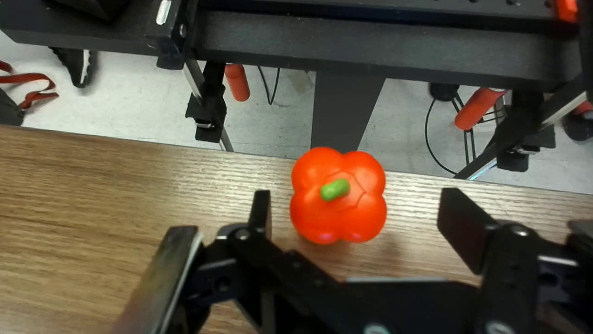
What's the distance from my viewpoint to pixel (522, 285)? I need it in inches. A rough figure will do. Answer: I'd estimate 3 in.
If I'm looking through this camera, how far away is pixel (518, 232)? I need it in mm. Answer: The depth is 118 mm.
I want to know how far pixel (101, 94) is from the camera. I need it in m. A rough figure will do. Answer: About 1.06 m.
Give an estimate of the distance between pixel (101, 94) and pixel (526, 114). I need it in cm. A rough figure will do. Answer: Looks like 113 cm.
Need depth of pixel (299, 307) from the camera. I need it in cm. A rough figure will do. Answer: Roughly 8 cm from the viewpoint.
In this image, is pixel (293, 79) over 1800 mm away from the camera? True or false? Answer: False
